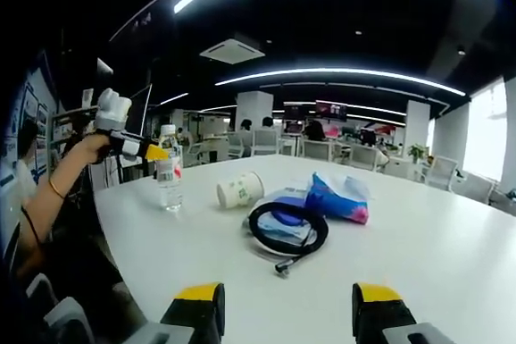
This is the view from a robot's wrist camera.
Verify: width of the white paper cup at column 245, row 189 > 10 centimetres? (yes/no)
=> No
Tell me how long the white paper cup at column 245, row 189 is, end to end. In cm, please.
=> Approx. 10.3 centimetres
